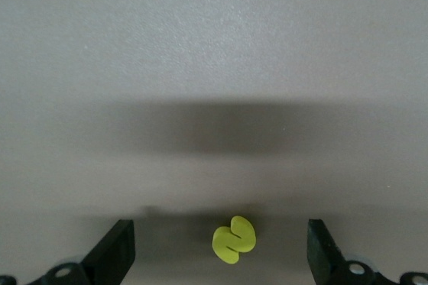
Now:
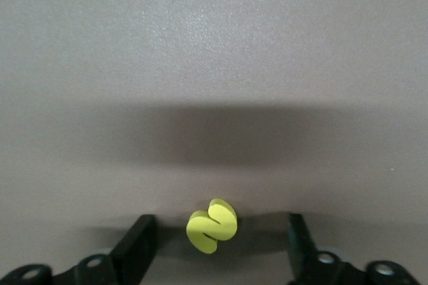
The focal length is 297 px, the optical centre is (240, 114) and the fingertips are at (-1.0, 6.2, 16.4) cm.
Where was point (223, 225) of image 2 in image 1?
[244, 239]
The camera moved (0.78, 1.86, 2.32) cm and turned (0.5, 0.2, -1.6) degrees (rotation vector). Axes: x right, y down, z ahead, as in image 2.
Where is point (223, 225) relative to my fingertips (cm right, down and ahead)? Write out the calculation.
Same point in image 1: (244, 239)
Lens distortion: small
Corrected for the turn = (244, 239) rotated by (-0.5, -0.2, 1.6) degrees = (239, 242)
Disparity in y = 242 − 225 = 17 px
Pixels from centre = 242 − 114 = 128 px
Depth = (focal length × move down − pixels from centre × move ahead) / disparity = (297 × 1.86 − 128 × 2.32) / 17 = (552.42 − 296.96) / 17 = 255.46 / 17 = 15.0 cm
Right of the camera = (x − centre x) × depth / focal length = (223 − 240) × 15.0 / 297 = -0.9 cm
Down from the camera = (y − centre y) × depth / focal length = (225 − 114) × 15.0 / 297 = 5.6 cm
From the fingertips = (right, down, depth) − fingertips = (-0.9, 5.6, 15.0) − (-1.0, 6.2, 16.4) = (0.1, -0.6, -1.4) cm
Would the fingertips close on that exact spot? yes
